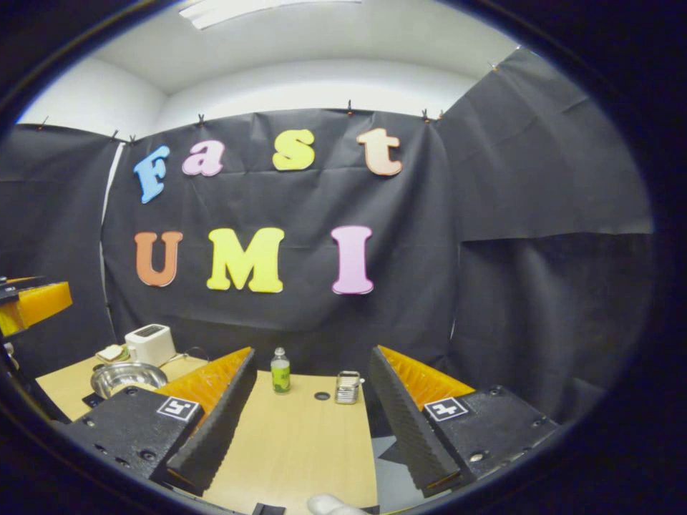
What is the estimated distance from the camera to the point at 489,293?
691mm

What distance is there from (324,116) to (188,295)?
1197 millimetres

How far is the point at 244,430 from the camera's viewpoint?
405 mm

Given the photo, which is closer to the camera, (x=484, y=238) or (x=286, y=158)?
(x=484, y=238)

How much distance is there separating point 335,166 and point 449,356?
3.510 ft

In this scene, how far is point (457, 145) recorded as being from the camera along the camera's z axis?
2.704 feet

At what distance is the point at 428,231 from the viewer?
36.43 inches

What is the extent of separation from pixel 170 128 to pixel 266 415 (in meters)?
1.774

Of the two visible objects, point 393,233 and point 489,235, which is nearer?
point 489,235

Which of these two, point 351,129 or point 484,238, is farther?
point 351,129

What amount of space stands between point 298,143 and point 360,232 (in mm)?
568

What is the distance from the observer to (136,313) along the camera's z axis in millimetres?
805

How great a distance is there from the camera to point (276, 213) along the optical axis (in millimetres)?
934

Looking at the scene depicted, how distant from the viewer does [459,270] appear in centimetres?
89.6

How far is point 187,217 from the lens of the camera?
88.0cm

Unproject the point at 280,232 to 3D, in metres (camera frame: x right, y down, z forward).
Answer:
(-0.264, -0.119, 0.931)

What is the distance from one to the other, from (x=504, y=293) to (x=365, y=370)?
0.678m

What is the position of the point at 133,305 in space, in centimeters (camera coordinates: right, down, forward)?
(-110.2, 28.6, 80.7)

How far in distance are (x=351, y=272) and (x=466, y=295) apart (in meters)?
0.492

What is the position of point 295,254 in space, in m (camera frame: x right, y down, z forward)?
(-0.199, -0.015, 0.928)

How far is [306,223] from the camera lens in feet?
3.073
